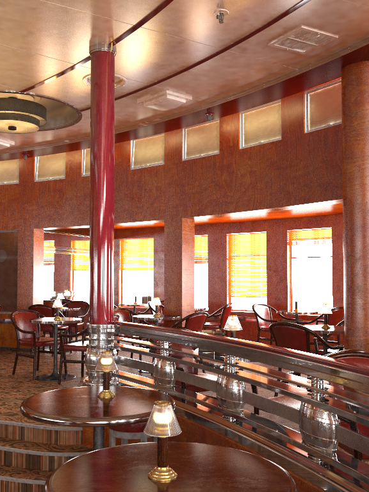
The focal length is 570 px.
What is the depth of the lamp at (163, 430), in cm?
194.6
